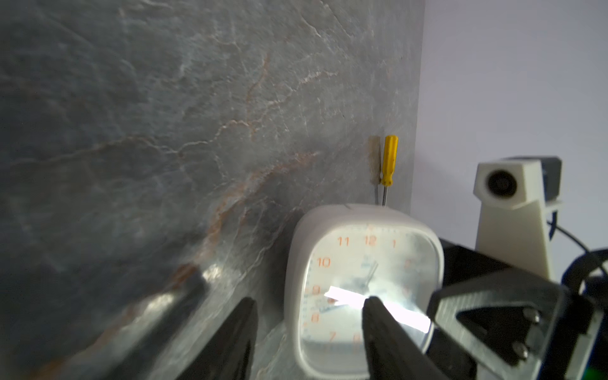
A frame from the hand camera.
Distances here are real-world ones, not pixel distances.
Distance from pixel [81, 303] to pixel [252, 199]?
2.7 inches.
Distance from pixel [543, 92] to pixel [427, 211]?
13.0 inches.
Distance from pixel [119, 307] to pixel [111, 349]?
0.5 inches.
For this image, determine the depth of pixel [543, 92].
17.7 inches.
Quick one: depth of pixel [81, 303]?
2.5 inches.
